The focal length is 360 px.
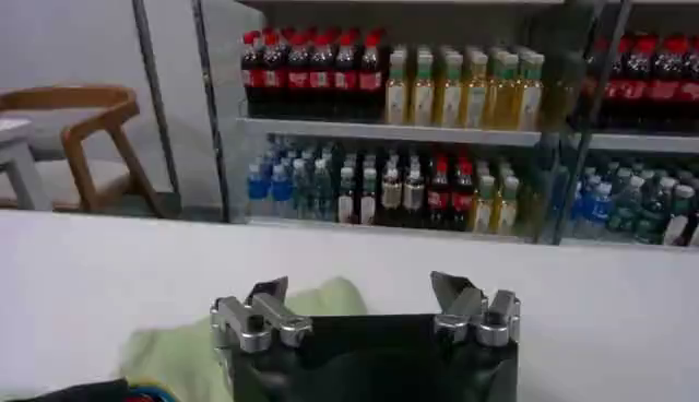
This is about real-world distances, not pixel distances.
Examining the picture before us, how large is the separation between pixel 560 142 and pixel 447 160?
0.320 metres

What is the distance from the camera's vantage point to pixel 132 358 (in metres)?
0.238

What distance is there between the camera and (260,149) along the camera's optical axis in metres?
1.354

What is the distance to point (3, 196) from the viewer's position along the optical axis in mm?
1125

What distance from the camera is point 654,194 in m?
1.048

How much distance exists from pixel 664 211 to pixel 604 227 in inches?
6.55

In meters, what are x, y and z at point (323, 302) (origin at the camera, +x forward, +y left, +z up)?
(0.288, 0.024, -0.075)

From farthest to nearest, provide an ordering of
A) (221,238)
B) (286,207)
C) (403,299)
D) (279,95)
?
(286,207)
(279,95)
(221,238)
(403,299)

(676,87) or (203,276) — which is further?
(676,87)

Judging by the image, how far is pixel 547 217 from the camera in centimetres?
103.8

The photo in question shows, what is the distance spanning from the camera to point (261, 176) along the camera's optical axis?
117.9cm

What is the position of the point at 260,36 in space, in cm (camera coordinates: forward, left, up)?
(108.1, 28.1, 51.5)

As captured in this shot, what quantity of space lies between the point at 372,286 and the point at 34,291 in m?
0.281

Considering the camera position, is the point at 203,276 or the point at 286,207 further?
the point at 286,207

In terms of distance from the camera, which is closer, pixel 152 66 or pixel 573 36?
pixel 573 36

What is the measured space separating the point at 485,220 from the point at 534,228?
0.141 metres

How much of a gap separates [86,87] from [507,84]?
1.569m

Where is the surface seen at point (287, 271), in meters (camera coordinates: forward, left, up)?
(0.324, 0.059, -0.056)

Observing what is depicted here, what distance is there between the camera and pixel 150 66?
1.645 m

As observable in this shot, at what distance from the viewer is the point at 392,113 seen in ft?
3.425

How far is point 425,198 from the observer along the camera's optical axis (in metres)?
1.160

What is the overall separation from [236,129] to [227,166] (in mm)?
134

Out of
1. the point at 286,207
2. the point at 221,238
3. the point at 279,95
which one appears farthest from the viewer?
the point at 286,207
